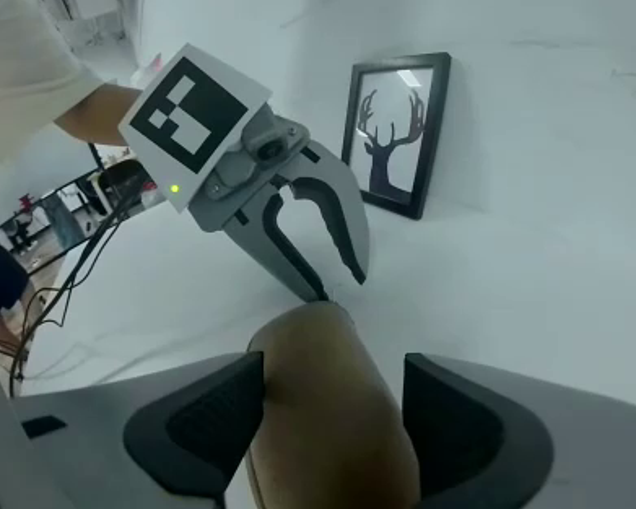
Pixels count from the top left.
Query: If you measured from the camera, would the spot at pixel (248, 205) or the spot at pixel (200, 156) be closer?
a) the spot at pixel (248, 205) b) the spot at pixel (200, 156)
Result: b
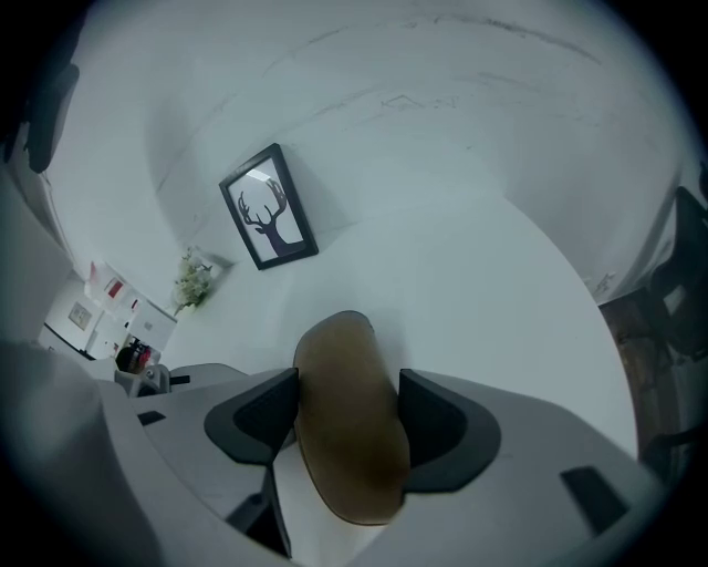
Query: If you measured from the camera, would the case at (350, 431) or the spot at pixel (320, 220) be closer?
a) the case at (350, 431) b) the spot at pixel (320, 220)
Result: a
